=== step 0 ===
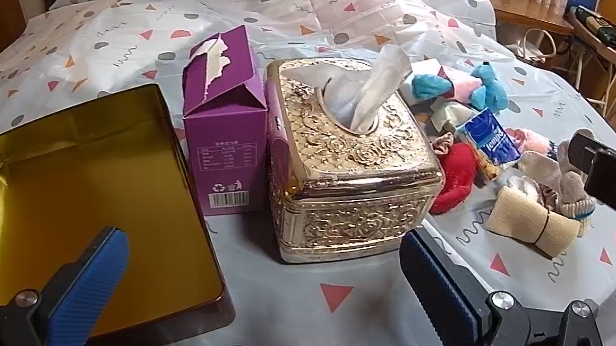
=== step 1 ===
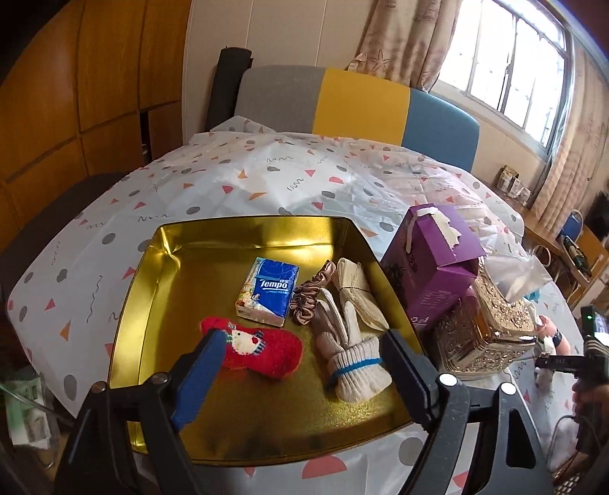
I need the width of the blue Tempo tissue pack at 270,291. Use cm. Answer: 5.4 cm
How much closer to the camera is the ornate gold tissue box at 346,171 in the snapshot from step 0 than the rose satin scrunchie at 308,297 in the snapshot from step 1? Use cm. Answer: 3.8 cm
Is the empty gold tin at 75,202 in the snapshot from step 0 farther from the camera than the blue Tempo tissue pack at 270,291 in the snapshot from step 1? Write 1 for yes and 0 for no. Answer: 1
